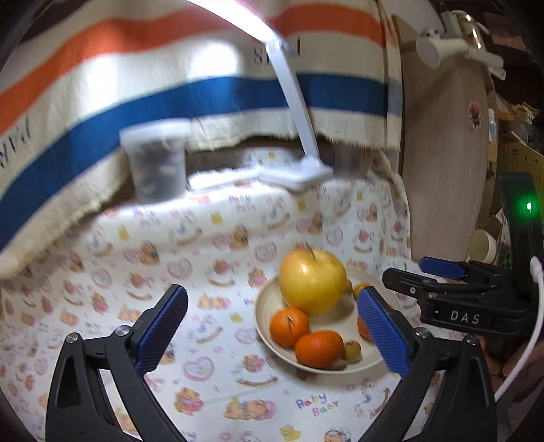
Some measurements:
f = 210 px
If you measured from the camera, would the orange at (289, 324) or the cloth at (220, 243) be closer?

the orange

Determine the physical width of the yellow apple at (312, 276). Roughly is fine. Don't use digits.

eighty-three millimetres

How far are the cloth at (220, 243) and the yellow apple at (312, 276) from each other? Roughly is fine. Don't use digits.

one hundred thirty-seven millimetres

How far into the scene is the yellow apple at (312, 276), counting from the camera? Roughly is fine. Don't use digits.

two hundred twenty-seven millimetres

